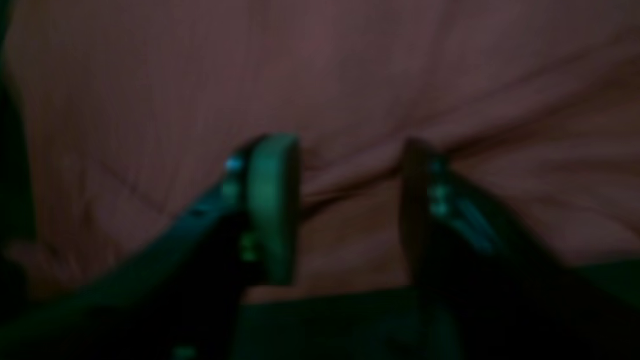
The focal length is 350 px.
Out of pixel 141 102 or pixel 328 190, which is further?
pixel 141 102

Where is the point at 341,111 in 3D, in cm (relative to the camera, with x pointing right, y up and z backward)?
(1.5, 4.4, -22.5)

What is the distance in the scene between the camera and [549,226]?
0.164 m

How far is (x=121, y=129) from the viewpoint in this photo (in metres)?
0.360

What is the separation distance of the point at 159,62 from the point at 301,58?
155 mm

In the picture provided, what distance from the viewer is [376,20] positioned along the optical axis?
0.682 ft

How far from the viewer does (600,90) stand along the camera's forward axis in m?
0.150

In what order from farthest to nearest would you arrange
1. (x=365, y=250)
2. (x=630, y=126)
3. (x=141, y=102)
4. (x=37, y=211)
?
1. (x=37, y=211)
2. (x=141, y=102)
3. (x=365, y=250)
4. (x=630, y=126)

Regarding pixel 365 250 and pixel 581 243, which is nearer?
pixel 581 243

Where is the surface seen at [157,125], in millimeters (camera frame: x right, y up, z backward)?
(-146, 49, -329)

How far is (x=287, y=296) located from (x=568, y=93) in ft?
0.697

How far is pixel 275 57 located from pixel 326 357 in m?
0.213

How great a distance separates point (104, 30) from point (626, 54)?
427mm

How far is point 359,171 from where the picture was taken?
8.63 inches

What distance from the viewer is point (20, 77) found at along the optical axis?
1.568 ft

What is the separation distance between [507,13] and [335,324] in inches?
8.23

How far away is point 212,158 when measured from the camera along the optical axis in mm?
291

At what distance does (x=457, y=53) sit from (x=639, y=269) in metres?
0.135

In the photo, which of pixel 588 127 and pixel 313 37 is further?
pixel 313 37

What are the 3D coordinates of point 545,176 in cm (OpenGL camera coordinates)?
(11.1, 0.2, -16.4)

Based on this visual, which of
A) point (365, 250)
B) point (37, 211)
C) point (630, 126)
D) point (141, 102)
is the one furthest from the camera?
point (37, 211)

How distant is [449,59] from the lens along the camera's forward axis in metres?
0.186

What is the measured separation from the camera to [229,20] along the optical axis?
0.275m
